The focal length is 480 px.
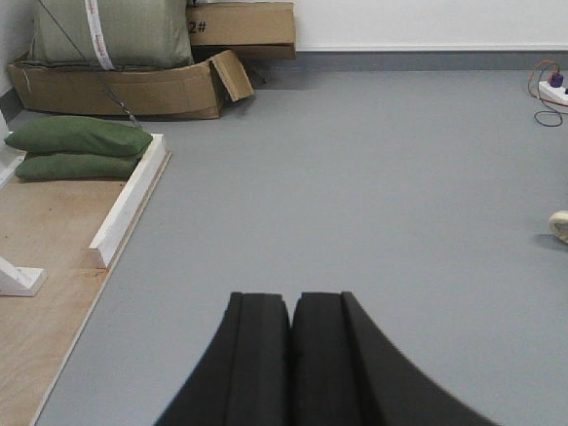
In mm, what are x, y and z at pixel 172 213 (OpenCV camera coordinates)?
(-376, 3, 1642)

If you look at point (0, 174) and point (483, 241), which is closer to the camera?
point (483, 241)

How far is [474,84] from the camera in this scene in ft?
7.857

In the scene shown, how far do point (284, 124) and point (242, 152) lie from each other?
11.49 inches

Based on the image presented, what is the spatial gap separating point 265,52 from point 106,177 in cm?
96.4

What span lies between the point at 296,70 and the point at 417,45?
0.641 m

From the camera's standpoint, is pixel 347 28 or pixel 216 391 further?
pixel 347 28

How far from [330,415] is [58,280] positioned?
4.757 feet

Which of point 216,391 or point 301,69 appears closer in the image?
point 216,391

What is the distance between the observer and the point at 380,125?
6.876 feet

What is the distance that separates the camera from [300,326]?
129mm

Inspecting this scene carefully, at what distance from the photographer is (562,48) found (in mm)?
2430

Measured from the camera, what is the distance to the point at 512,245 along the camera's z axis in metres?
1.467

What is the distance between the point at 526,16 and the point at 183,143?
1.781 meters

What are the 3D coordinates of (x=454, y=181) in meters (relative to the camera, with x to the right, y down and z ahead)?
(0.616, -0.113, 1.740)

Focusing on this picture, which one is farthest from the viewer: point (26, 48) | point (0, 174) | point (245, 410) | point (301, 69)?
point (301, 69)

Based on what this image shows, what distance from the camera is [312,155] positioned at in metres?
1.916

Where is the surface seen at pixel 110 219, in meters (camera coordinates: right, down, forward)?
(-0.523, 0.020, 1.472)

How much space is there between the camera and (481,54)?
2472 millimetres

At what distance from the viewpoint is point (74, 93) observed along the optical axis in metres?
2.138

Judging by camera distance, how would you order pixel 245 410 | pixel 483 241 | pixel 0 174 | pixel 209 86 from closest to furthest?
pixel 245 410, pixel 483 241, pixel 0 174, pixel 209 86

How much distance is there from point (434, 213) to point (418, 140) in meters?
0.484

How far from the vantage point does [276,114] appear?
2.212m
